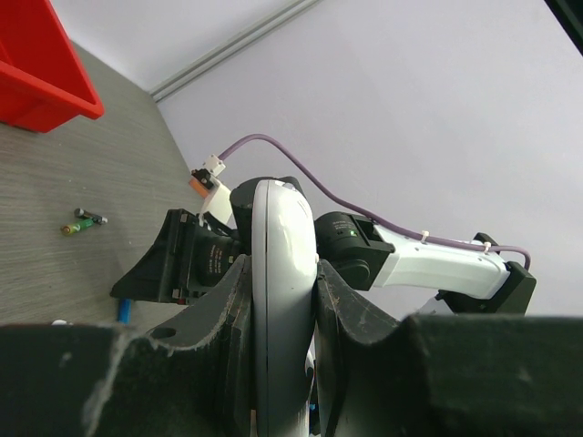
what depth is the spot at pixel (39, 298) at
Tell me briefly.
Close to 313 millimeters.
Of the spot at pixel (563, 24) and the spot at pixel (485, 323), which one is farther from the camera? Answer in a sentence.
The spot at pixel (563, 24) lies farther out.
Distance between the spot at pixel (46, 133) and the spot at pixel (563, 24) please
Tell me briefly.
Roughly 1089 millimeters in a straight line.
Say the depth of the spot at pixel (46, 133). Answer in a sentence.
The spot at pixel (46, 133) sits about 437 millimeters away.
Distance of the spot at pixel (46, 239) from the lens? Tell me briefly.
Roughly 354 millimeters from the viewpoint.
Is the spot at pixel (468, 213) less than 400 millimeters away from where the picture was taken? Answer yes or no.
No
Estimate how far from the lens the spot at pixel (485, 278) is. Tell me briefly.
About 423 millimeters from the camera.
